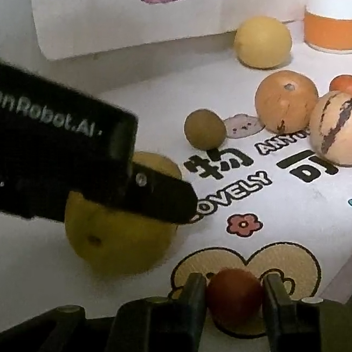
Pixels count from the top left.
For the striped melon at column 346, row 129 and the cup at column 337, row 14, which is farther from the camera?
cup

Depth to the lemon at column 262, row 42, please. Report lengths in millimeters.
386

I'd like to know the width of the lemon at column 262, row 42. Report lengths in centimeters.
5.9

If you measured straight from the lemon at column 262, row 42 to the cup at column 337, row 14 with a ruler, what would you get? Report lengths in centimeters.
11.6

